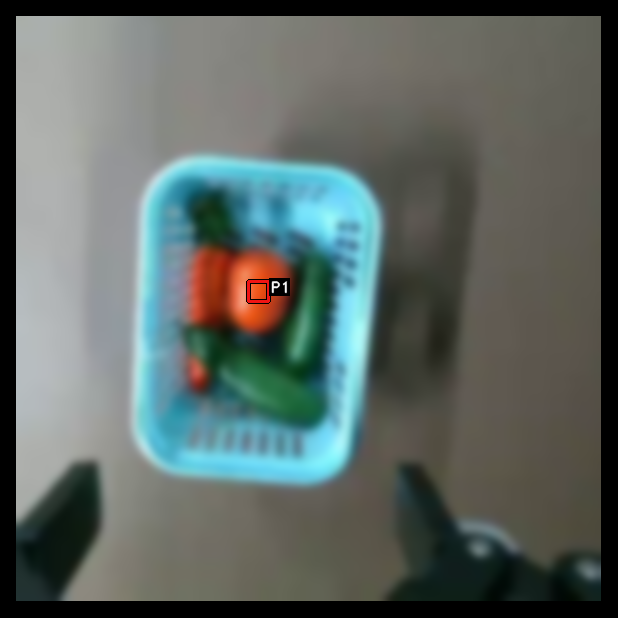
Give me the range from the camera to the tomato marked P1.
about 0.502 metres
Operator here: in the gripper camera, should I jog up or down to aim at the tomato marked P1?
up
